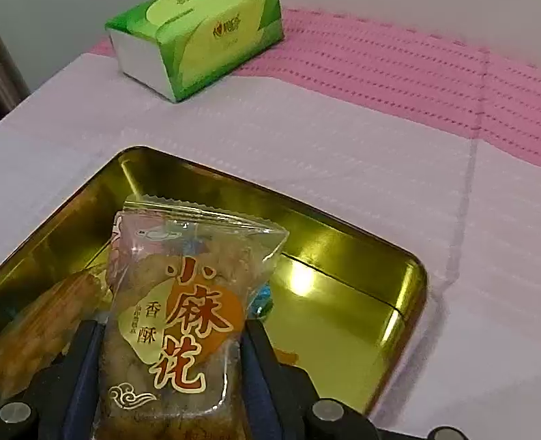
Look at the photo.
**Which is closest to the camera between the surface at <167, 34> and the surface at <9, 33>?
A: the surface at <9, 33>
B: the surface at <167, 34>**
B

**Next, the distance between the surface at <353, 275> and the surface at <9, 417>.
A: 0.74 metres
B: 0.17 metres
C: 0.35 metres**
B

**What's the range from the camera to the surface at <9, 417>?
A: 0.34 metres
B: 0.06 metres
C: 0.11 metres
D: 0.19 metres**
B

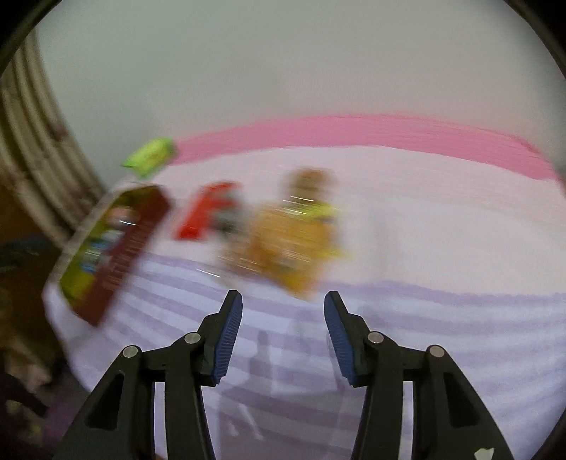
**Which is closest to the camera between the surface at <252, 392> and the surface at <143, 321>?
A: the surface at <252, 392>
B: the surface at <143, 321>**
A

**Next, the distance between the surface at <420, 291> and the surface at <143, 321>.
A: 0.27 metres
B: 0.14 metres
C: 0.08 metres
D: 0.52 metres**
A

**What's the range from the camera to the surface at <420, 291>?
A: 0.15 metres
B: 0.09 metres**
A

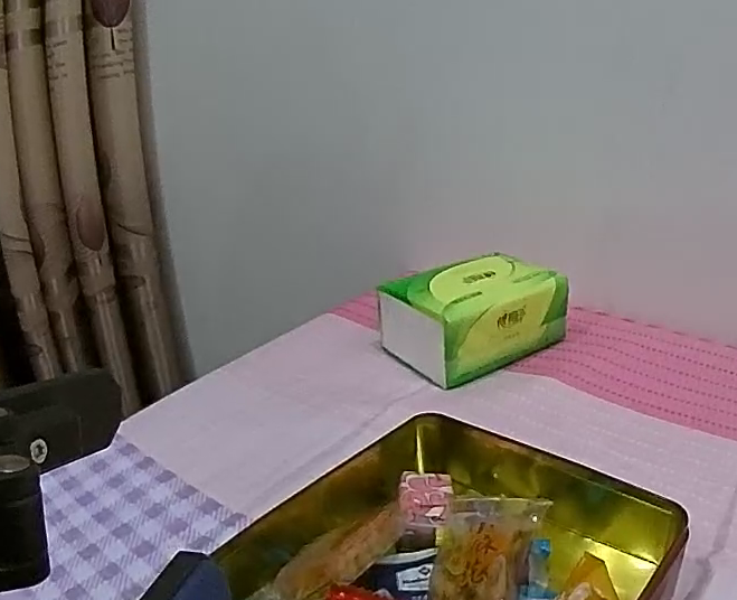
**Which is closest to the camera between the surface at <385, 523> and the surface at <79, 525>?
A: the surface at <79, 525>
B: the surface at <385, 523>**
B

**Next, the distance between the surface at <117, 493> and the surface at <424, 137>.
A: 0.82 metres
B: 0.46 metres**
B

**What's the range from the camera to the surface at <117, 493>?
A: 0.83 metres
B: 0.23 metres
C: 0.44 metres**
C

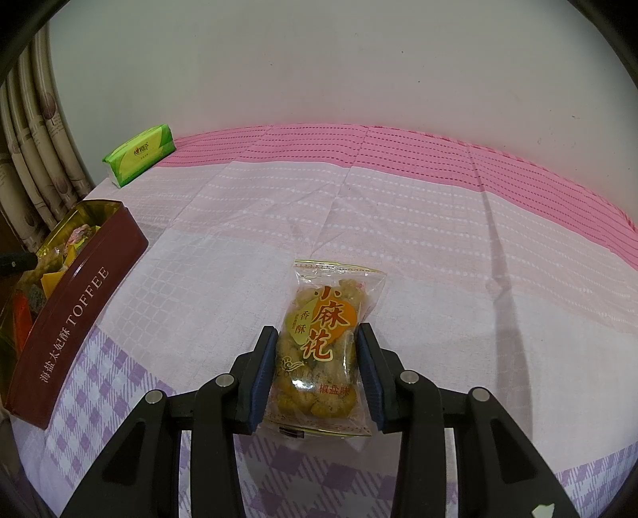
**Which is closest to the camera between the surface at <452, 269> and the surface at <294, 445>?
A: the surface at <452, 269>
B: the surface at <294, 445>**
B

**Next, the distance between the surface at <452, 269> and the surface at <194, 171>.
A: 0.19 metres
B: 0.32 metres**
B

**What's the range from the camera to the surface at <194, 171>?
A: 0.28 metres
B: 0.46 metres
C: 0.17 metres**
A

